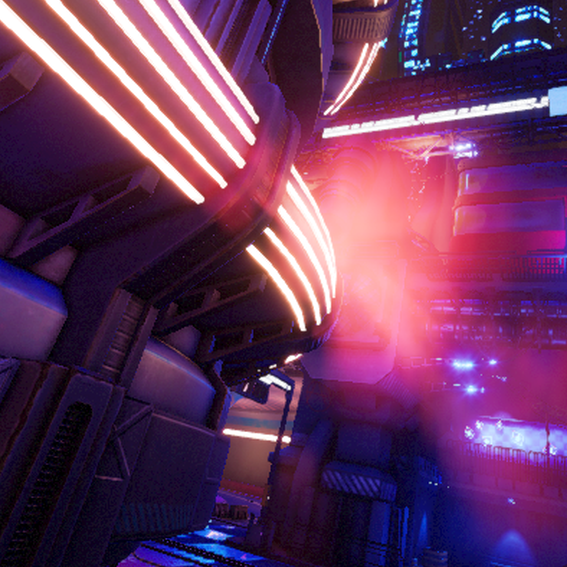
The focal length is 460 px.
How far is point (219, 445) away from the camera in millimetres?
3730

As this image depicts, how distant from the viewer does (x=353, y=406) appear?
75.4ft

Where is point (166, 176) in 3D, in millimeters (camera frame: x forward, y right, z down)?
(2363, -577, -549)

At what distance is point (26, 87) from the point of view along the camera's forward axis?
1.78 metres

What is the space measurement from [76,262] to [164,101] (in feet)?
3.87

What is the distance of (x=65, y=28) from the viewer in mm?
1730

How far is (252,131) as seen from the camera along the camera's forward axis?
8.43ft

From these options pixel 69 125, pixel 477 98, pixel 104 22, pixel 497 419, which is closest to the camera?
pixel 104 22

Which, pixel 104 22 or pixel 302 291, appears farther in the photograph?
pixel 302 291

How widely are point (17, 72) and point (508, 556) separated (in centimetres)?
3255

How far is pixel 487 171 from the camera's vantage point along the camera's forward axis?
46.0m

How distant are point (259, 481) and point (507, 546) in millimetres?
48474

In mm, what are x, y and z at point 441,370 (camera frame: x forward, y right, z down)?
(30909, 10879, 5851)

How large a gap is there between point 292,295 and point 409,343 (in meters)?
20.2

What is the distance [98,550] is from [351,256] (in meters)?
28.2

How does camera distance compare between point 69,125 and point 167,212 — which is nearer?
point 69,125

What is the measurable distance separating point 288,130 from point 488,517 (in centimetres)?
3133

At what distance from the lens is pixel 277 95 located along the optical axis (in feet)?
8.73

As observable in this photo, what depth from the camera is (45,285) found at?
2622mm

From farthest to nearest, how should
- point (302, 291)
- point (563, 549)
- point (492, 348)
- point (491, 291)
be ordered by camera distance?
point (563, 549) → point (492, 348) → point (491, 291) → point (302, 291)

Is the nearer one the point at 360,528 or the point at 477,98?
the point at 360,528

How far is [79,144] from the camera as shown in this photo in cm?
217

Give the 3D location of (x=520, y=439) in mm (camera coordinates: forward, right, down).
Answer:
(33621, 17842, 11599)
